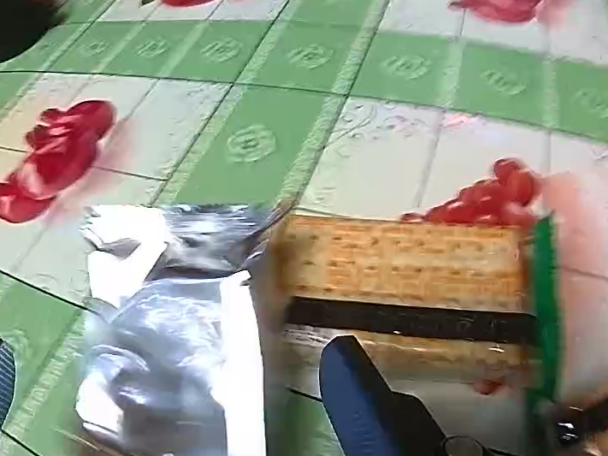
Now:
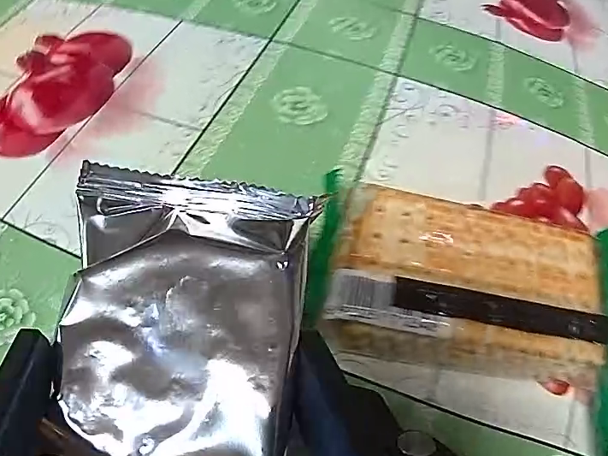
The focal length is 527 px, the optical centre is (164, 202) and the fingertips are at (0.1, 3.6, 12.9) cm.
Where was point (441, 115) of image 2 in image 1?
[386, 128]
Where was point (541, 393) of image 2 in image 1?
[469, 394]
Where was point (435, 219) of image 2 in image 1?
[341, 238]
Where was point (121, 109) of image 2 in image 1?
[102, 170]
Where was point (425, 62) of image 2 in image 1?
[377, 76]
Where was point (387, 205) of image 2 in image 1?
[297, 232]
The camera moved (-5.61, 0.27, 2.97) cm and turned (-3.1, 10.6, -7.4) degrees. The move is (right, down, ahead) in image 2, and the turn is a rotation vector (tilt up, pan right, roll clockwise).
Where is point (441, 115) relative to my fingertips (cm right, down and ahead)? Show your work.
In image 1: (386, 128)
Lens distortion: too large to triangulate
Estimated depth: about 19.7 cm
Right of the camera: about 11.7 cm
Down from the camera: about -3.7 cm
From the fingertips = (right, down, depth) - fingertips = (11.7, -3.7, 19.7) - (0.1, 3.6, 12.9) = (11.6, -7.3, 6.8) cm
Is that point where the fingertips would close? no
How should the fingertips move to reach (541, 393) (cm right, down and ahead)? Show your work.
In image 1: (469, 394)
Lens distortion: too large to triangulate
Estimated depth: about 12.2 cm
Right of the camera: about 11.5 cm
Down from the camera: about 5.8 cm
From the fingertips = (right, down, depth) - fingertips = (11.5, 5.8, 12.2) - (0.1, 3.6, 12.9) = (11.4, 2.2, -0.7) cm
Is that point where the fingertips would close? no
